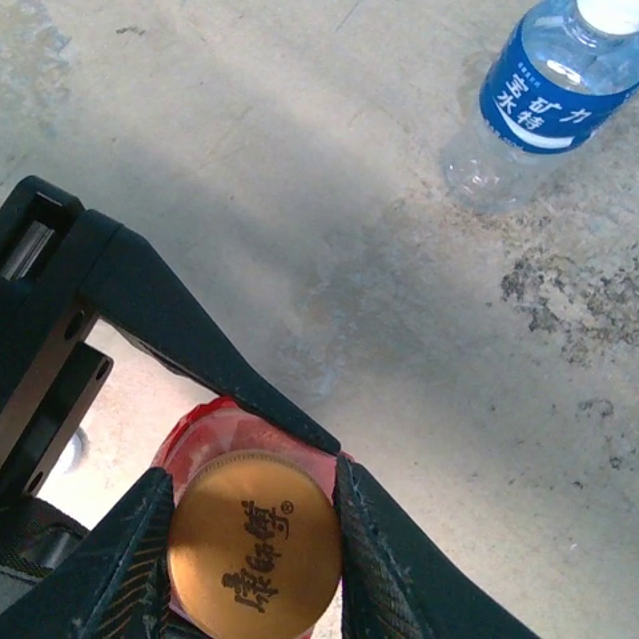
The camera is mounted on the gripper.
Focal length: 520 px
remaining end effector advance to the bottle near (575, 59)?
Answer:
7.5 inches
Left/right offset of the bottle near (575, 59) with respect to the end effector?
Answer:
right by 5.6 inches
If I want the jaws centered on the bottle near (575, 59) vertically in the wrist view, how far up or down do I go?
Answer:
up by 2.7 inches
